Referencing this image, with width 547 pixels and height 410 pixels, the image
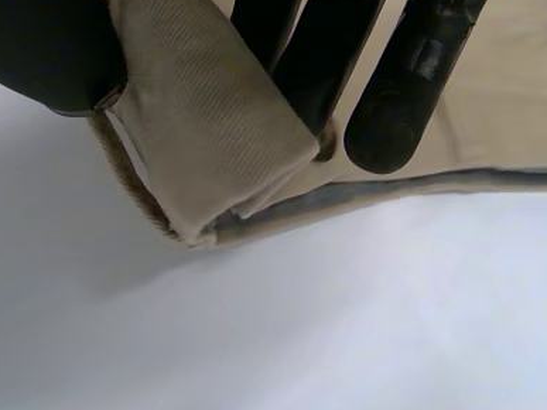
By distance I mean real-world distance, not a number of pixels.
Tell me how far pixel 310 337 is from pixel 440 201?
102 millimetres

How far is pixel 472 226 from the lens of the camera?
10.99 inches

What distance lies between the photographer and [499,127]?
1.012 feet

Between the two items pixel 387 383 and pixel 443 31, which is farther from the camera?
pixel 387 383

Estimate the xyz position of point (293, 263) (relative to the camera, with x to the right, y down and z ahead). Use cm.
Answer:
(0.7, 2.2, 21.6)

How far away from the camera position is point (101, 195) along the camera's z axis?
18.1cm

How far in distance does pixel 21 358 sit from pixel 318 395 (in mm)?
103

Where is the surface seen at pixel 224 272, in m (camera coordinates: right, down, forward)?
(-0.018, 0.023, 0.199)

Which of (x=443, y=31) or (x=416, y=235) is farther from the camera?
(x=416, y=235)

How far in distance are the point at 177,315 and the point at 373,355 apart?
0.083m

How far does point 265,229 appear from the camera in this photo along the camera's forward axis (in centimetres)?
21.2

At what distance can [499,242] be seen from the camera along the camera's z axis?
28.7 centimetres

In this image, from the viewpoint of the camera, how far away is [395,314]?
0.237m

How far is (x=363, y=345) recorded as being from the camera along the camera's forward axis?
22.4 cm

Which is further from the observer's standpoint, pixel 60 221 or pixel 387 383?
pixel 387 383

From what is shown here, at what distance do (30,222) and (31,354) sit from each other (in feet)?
0.130

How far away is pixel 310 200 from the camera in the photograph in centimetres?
22.7
